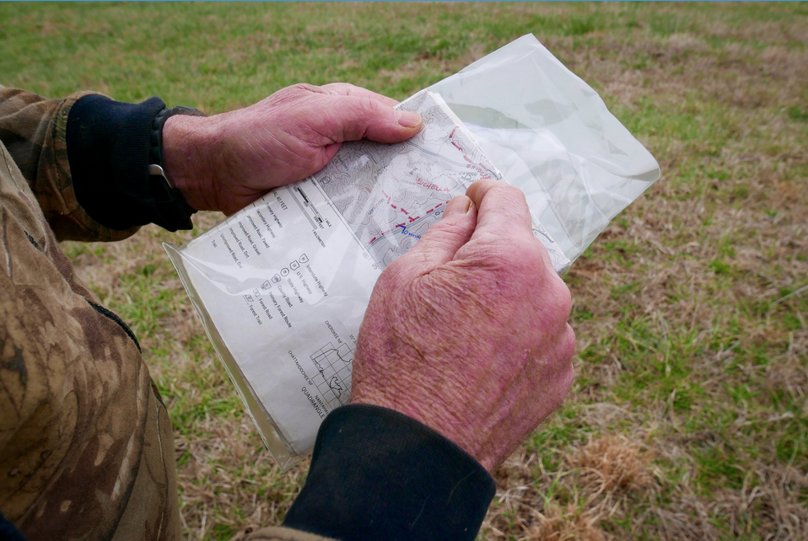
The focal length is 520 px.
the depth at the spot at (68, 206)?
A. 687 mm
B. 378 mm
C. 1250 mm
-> B.
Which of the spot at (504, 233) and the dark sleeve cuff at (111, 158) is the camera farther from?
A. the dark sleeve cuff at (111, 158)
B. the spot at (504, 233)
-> A.
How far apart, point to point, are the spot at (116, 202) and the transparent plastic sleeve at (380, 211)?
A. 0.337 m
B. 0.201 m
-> B.
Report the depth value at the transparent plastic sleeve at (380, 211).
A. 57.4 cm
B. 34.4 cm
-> B.
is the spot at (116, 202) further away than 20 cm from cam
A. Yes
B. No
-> A.
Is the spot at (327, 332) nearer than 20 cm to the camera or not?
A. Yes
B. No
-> B.
